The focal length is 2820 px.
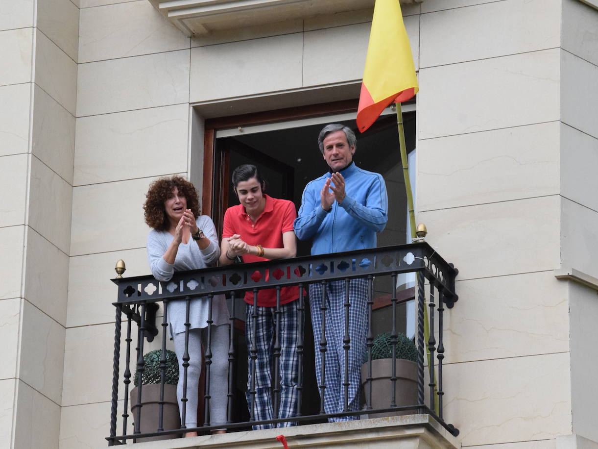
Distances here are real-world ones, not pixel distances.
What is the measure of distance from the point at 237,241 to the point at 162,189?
117 cm

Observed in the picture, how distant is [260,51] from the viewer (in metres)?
21.3

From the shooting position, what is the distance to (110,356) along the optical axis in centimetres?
1993

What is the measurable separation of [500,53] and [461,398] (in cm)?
288

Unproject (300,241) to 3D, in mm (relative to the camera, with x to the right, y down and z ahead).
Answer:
(12, 147, 23828)

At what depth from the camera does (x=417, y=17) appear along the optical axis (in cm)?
2056

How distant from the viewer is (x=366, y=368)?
1769 centimetres

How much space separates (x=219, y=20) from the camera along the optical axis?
2122 cm

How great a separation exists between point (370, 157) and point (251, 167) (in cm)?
286

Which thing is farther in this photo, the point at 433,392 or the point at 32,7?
the point at 32,7

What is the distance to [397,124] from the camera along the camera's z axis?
2066cm

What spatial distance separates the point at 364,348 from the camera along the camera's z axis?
18188 mm

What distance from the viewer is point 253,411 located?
18.3 meters

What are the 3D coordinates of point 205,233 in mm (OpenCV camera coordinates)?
(-627, 61, 19014)

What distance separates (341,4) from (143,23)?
188 cm

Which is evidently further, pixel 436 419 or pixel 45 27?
pixel 45 27

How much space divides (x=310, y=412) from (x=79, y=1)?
386 cm

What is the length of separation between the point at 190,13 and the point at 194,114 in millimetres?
792

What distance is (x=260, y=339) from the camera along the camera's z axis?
18.9 m

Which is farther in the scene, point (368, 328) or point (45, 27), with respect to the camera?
point (45, 27)

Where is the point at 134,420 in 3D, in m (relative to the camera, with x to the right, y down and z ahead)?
(-1.08, 1.28, 18.53)
